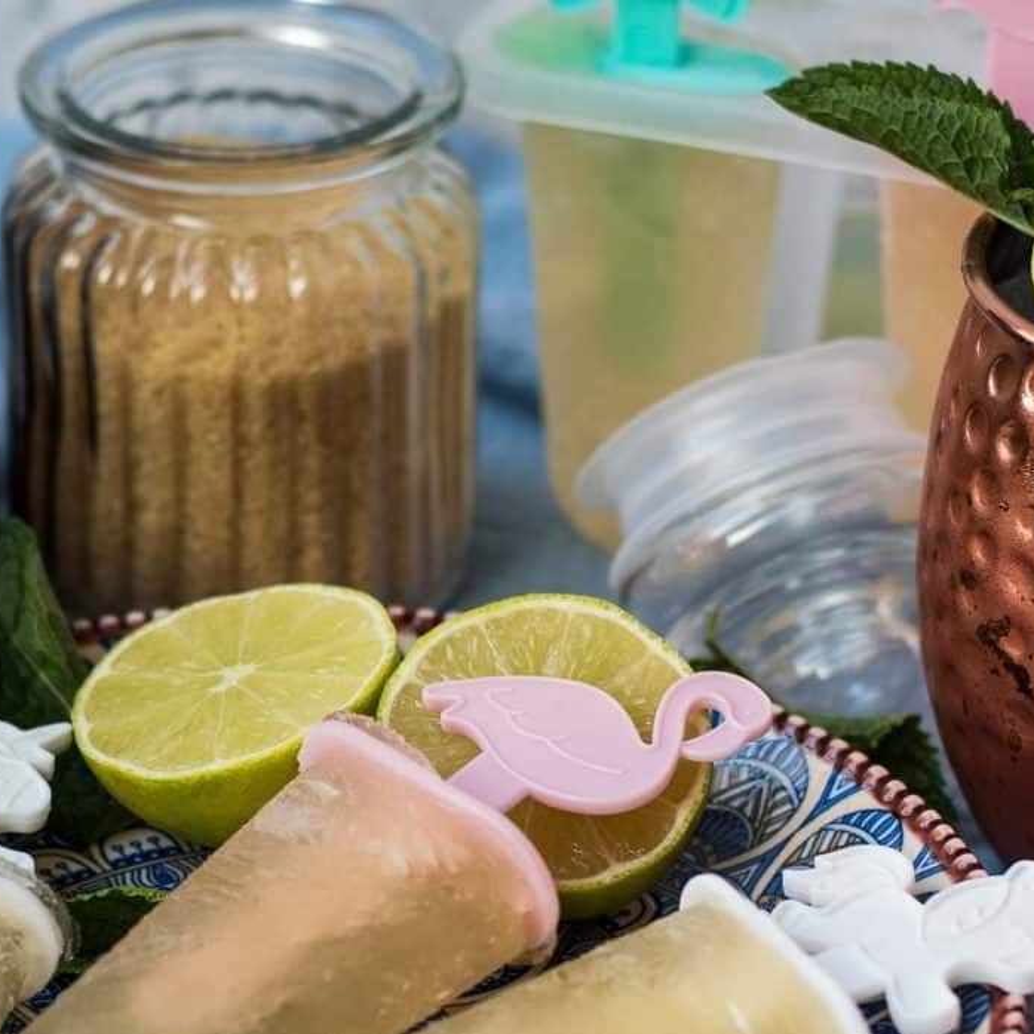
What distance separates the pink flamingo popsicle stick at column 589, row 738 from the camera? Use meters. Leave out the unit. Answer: 0.595
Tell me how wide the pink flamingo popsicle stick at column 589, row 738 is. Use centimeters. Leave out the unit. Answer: 2.1
